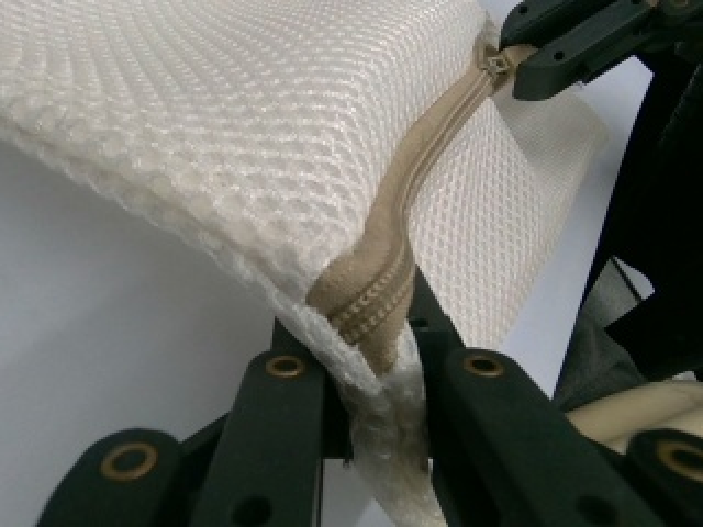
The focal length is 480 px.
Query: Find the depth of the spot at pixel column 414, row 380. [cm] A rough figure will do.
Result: The estimated depth of the spot at pixel column 414, row 380 from the camera is 7 centimetres.
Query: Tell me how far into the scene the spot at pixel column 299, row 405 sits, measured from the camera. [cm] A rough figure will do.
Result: The estimated depth of the spot at pixel column 299, row 405 from the camera is 6 centimetres.
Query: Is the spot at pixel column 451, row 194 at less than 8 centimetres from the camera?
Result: no
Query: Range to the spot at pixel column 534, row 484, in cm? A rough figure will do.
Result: Relative to the camera, the spot at pixel column 534, row 484 sits at a depth of 5 centimetres.
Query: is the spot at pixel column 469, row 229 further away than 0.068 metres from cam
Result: yes
